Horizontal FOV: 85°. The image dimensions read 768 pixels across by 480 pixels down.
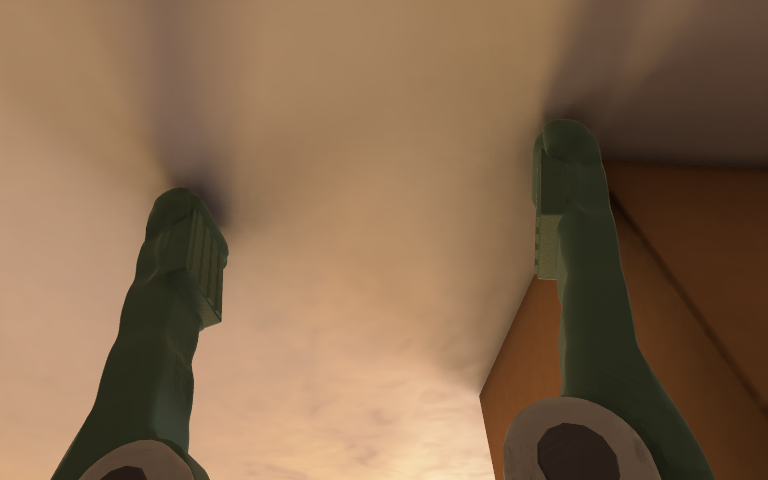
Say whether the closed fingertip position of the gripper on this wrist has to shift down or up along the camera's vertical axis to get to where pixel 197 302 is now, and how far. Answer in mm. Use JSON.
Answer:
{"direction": "down", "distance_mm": 31}

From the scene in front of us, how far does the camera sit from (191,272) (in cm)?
10.6

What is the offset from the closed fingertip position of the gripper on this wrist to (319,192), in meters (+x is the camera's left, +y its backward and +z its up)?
(0.016, -0.003, 0.001)

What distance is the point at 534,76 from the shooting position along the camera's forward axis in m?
0.11

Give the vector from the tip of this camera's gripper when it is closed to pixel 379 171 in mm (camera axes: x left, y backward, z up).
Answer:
(-4, 2, 7)

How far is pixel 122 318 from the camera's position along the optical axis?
0.10 m

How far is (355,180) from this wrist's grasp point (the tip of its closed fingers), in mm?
6

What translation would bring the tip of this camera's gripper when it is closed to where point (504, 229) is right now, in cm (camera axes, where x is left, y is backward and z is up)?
(-4.8, -1.5, -1.1)

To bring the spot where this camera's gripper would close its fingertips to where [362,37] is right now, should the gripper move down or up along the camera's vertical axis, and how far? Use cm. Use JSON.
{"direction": "up", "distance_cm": 3.6}

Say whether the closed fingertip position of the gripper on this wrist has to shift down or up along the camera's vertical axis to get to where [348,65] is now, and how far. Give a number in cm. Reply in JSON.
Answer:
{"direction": "up", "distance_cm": 3.1}

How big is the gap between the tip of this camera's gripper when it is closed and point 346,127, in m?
0.02

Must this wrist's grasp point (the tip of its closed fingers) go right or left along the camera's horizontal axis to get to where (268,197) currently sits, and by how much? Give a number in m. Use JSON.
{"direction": "left", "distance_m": 0.033}

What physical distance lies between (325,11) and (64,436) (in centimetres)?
29.5

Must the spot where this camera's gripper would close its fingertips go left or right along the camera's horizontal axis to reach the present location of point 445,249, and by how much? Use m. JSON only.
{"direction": "right", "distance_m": 0.028}

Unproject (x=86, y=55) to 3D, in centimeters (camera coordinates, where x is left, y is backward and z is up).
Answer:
(7.7, -10.8, 4.7)

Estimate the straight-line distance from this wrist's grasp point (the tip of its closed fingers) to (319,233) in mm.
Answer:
27

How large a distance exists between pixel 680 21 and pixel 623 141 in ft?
0.11

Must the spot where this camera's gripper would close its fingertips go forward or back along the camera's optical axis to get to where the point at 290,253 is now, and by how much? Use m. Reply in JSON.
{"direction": "forward", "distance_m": 0.021}

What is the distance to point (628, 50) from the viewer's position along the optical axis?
11.0 centimetres

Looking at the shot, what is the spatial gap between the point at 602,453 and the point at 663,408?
0.042ft
